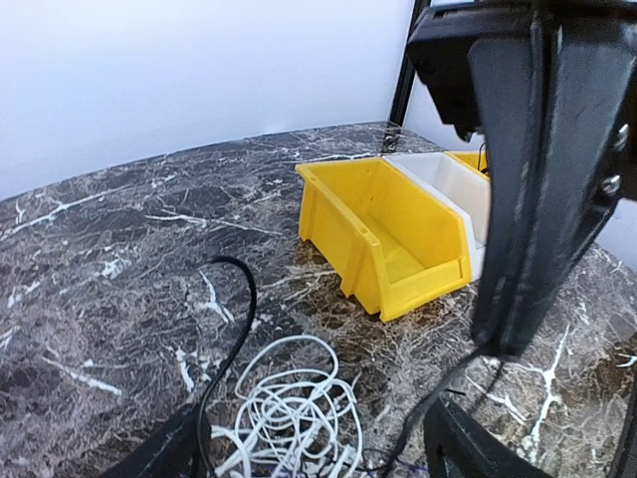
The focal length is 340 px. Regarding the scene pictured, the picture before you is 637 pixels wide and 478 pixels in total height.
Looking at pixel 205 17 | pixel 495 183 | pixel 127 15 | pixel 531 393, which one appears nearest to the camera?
pixel 495 183

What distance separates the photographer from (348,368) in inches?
10.22

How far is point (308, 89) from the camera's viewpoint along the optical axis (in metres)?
0.665

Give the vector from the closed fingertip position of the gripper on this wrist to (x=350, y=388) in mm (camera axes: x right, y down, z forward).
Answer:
(29, 60, 152)

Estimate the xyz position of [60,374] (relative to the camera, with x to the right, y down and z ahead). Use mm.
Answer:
(-198, 107, 206)

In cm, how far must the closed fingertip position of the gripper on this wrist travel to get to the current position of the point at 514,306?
6.4

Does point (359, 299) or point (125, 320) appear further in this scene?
point (359, 299)

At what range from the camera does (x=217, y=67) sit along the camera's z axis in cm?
52.3

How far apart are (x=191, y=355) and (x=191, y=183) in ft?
0.895

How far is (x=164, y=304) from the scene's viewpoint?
28.4 centimetres

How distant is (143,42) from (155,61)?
0.038 meters

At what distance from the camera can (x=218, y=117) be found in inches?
22.83

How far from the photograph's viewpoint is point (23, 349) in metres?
0.212

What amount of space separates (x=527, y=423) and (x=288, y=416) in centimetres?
20.3

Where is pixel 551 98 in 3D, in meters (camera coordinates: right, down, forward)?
(0.056, -0.033, 0.060)

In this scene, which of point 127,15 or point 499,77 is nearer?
point 499,77

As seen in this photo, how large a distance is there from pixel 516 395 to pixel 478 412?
1.88 inches

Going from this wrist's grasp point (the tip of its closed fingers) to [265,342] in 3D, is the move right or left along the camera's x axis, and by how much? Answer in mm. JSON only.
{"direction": "left", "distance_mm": 39}

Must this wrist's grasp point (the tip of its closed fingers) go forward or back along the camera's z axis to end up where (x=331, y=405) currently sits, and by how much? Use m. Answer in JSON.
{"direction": "forward", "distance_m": 0.139}

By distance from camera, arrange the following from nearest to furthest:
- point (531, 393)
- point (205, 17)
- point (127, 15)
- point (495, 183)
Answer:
1. point (495, 183)
2. point (531, 393)
3. point (127, 15)
4. point (205, 17)

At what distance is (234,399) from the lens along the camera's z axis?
22.5 cm

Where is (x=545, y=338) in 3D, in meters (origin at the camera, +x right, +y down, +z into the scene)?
(0.258, 0.107, 0.302)

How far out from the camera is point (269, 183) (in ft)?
1.563

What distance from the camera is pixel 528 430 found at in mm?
216

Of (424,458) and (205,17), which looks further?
(205,17)

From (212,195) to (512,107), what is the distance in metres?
0.406

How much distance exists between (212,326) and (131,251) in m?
0.135
